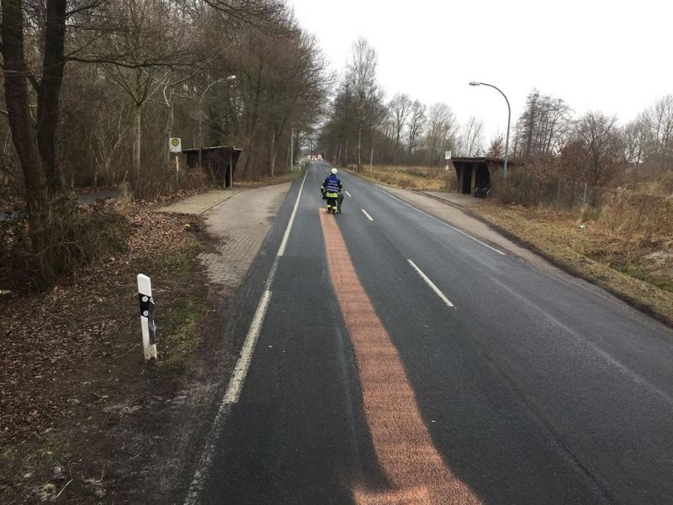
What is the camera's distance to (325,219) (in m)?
18.1

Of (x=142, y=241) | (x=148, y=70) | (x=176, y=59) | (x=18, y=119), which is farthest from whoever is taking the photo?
(x=148, y=70)

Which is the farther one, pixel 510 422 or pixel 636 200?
pixel 636 200

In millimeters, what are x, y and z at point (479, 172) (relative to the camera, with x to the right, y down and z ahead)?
(10362, -5777, 32938)

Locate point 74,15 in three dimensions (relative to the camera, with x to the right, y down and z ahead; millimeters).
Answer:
(-5135, -4641, 8883)

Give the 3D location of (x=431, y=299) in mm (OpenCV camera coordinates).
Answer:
(1726, 844, 8195)

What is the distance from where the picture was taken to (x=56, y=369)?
5.10m

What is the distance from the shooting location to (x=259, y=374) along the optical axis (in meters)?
5.06

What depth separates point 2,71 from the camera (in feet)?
23.1

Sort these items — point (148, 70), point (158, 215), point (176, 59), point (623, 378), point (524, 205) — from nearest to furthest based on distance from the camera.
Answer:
point (623, 378)
point (176, 59)
point (158, 215)
point (148, 70)
point (524, 205)

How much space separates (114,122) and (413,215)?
19.6 metres

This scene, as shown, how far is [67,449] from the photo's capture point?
3.67 metres

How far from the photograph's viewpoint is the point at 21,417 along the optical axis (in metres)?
4.12

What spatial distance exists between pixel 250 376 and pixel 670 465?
396 cm

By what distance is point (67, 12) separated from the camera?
881cm

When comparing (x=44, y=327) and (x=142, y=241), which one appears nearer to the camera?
(x=44, y=327)

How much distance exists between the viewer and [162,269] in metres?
9.20

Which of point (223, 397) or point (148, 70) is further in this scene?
point (148, 70)

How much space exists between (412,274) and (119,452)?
724 centimetres

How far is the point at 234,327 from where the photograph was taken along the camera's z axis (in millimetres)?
6406

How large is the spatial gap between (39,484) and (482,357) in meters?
4.72

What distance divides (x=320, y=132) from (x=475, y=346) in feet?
216

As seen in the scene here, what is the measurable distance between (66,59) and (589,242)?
50.1 ft
